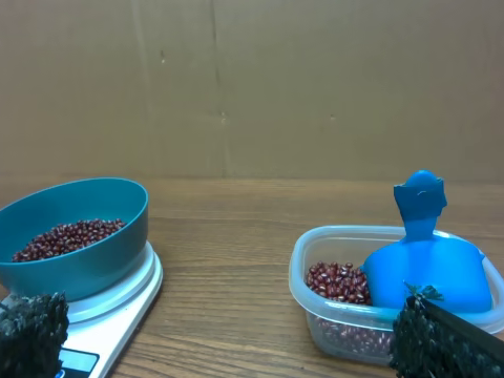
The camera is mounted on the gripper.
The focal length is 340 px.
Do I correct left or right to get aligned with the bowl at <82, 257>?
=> left
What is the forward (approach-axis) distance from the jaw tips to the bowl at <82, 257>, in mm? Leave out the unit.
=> 161
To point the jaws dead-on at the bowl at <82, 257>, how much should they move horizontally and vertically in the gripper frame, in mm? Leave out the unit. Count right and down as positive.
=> [-129, 101]
